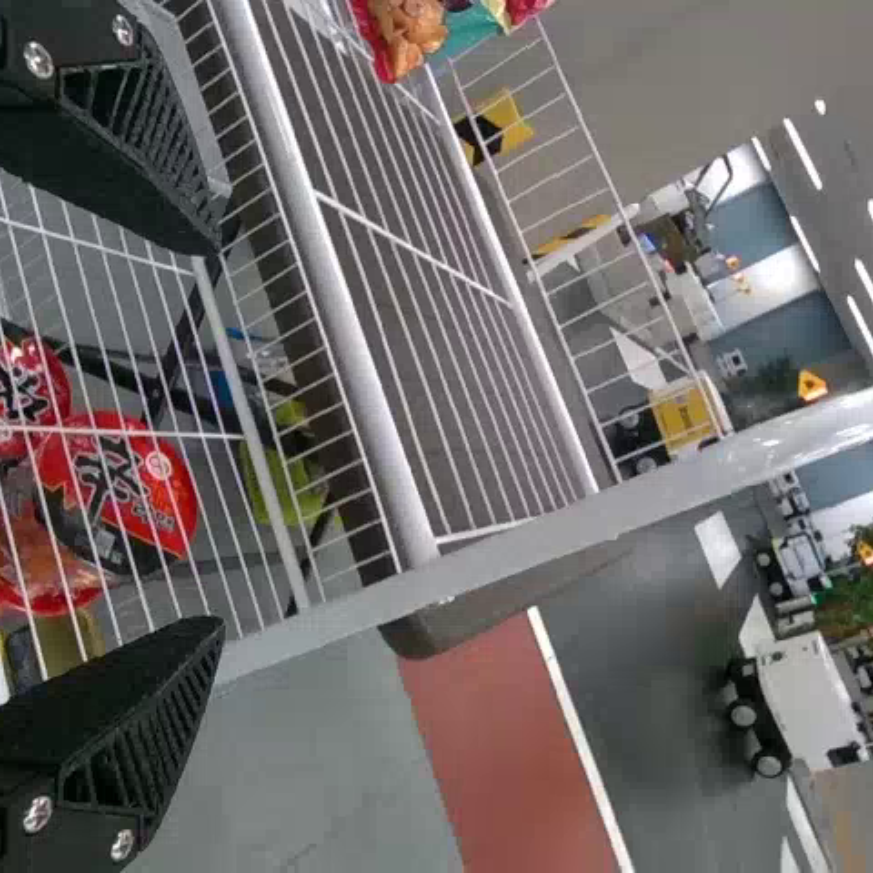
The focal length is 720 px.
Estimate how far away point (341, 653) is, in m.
1.651
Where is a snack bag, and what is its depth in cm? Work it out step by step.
Location: (402, 31)
Edges: (366, 41), (444, 41)
Size in the image = 444 - 366 = 78 px
True size ≈ 5.4 cm
Depth = focal length * true size / size in the image = 720 * 5.4 / 78 = 49.8 cm
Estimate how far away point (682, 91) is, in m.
1.818
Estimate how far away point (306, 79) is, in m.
0.377
